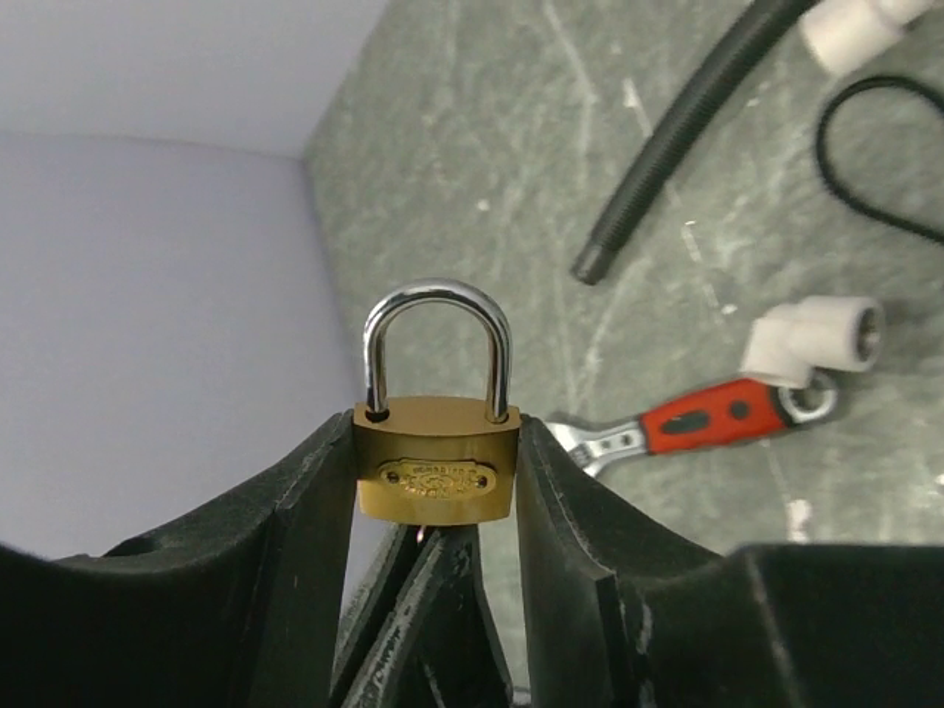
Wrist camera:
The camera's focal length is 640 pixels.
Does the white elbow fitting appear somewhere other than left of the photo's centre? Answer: yes
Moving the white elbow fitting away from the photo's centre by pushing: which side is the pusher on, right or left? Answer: left
